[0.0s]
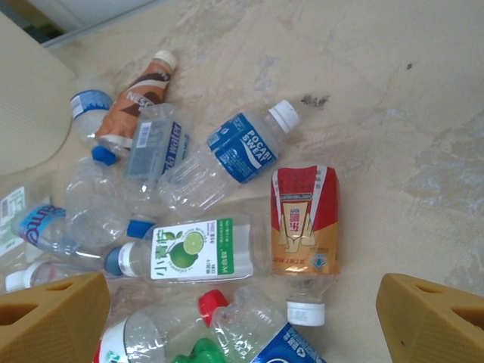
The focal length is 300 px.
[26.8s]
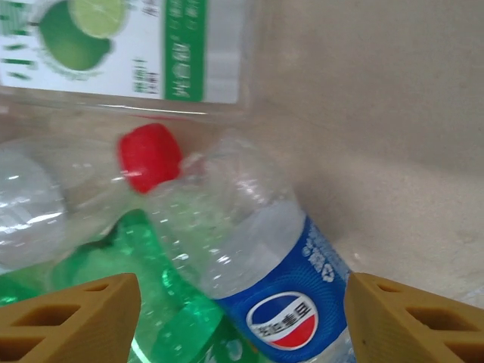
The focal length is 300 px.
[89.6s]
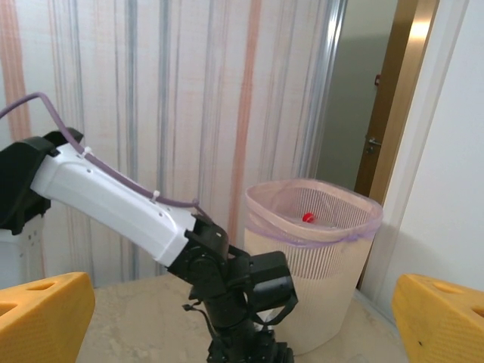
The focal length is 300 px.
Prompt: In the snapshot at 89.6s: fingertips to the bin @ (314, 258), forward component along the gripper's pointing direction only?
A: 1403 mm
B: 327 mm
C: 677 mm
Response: B

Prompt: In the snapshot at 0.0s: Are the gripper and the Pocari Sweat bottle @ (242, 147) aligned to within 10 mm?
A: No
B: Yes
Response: A

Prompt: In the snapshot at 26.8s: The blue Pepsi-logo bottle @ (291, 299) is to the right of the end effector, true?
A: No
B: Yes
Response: B

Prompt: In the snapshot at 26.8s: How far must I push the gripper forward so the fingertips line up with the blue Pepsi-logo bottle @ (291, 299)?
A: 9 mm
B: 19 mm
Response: A

